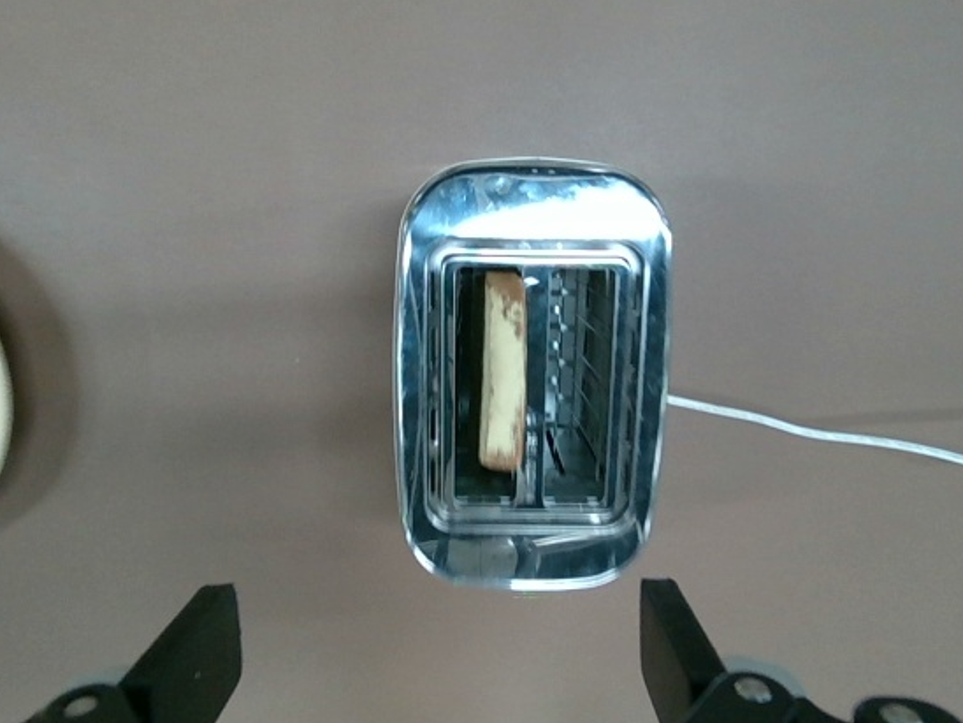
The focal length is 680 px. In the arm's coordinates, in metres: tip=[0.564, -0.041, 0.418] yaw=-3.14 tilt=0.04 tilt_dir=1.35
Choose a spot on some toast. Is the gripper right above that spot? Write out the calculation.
Toast: pixel (506, 372)
Going straight down, the gripper lands at: (472, 342)
Offset right in the picture ≈ 0.022 m
Offset up in the picture ≈ 0.014 m, ignoring height (the point only appears below the landing spot because of the viewpoint)
Picture right, in the arm's axes = (cos(yaw), sin(yaw)) = (cos(-3.14), sin(-3.14)) = (-1.000, -0.002)
Picture up, in the arm's axes = (-sin(yaw), cos(yaw)) = (0.002, -1.000)
Move = offset right * picture right + offset up * picture up = 0.022 * (-1.000, -0.002) + 0.014 * (0.002, -1.000) = (-0.022, -0.014) m
New position = tip + move = (0.564, -0.041) + (-0.022, -0.014) = (0.542, -0.055) m
Distance to move = sqrt((-0.022)^2 + (-0.014)^2) = 0.026 m
Lined up (within 0.02 m)? 0.026 >= 0.02, so no
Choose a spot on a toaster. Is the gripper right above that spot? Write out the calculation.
Toaster: pixel (531, 396)
Going straight down, the gripper lands at: (472, 342)
Offset right in the picture ≈ 0.037 m
Offset up in the picture ≈ -0.005 m
Picture right, in the arm's axes = (cos(yaw), sin(yaw)) = (cos(-3.14), sin(-3.14)) = (-1.000, -0.002)
Picture up, in the arm's axes = (-sin(yaw), cos(yaw)) = (0.002, -1.000)
Move = offset right * picture right + offset up * picture up = 0.037 * (-1.000, -0.002) + (-0.005) * (0.002, -1.000) = (-0.037, 0.005) m
New position = tip + move = (0.564, -0.041) + (-0.037, 0.005) = (0.527, -0.036) m
Distance to move = sqrt((-0.037)^2 + 0.005^2) = 0.037 m
Lined up (within 0.02 m)? 0.037 >= 0.02, so no
